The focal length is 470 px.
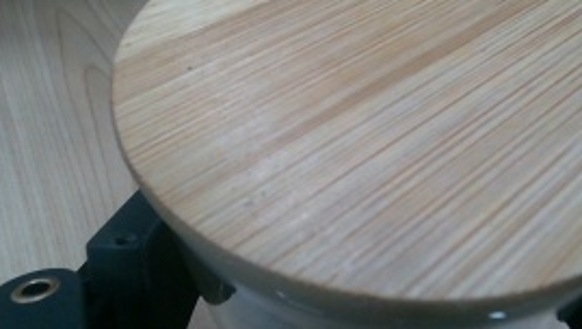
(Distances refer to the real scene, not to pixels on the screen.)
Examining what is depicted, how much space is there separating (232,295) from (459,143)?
3.4 cm

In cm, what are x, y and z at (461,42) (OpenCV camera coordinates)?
(2.5, -1.8, 6.7)

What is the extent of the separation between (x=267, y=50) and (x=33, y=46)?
0.720 ft

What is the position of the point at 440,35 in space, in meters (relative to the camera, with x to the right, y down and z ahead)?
(0.022, -0.019, 0.068)

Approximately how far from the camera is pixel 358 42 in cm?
6.8

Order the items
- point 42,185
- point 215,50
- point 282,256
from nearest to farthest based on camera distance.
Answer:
point 282,256 < point 215,50 < point 42,185

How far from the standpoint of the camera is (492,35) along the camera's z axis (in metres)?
0.067

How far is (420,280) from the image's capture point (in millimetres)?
45

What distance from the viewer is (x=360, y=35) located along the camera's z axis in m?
0.068

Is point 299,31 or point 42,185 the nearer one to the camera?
point 299,31

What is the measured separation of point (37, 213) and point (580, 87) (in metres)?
0.170

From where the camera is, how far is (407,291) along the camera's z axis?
45mm

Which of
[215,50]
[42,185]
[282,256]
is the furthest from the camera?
[42,185]

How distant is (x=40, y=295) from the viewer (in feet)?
0.219

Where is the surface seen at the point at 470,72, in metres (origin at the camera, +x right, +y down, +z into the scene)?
(0.025, -0.013, 0.063)

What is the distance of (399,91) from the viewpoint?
0.061 metres

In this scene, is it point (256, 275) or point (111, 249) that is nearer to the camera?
point (256, 275)

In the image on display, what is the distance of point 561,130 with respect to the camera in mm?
56

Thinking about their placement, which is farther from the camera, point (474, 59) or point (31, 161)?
point (31, 161)

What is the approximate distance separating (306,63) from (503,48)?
29 mm

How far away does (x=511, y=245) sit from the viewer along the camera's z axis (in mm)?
47

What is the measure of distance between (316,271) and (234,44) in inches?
1.46

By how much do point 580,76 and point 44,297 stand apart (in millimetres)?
79
